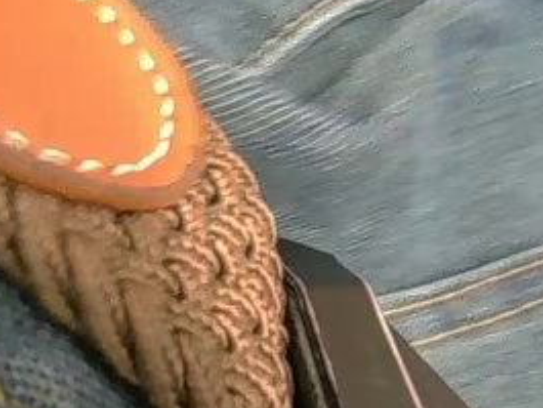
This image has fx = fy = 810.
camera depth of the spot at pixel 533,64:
14.9 centimeters.
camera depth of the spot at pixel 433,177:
12.7 centimeters.
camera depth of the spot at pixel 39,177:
6.0 centimeters.
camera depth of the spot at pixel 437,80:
13.8 centimeters.
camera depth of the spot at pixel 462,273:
12.0 centimeters.
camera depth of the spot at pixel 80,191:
6.1 centimeters.
